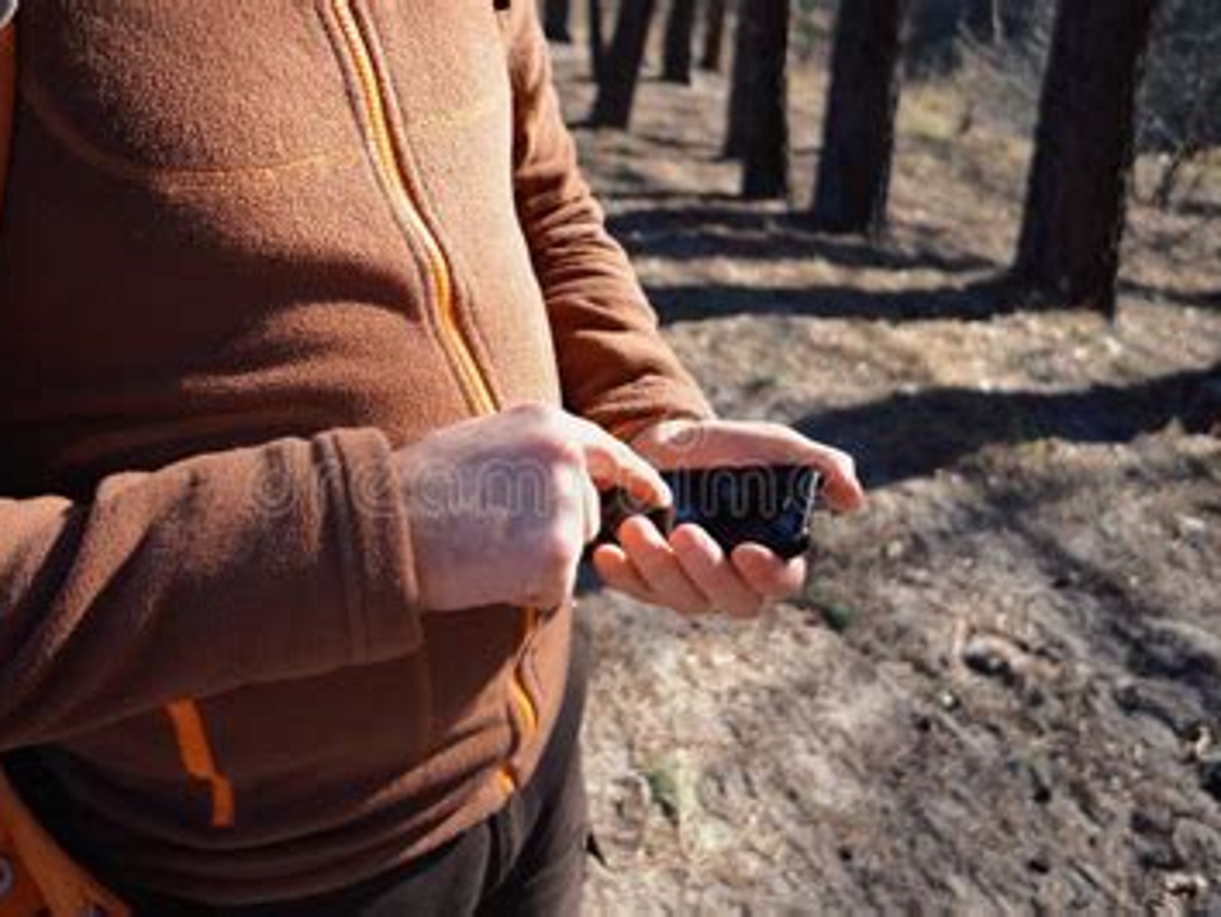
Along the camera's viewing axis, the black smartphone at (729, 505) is 106 cm out.
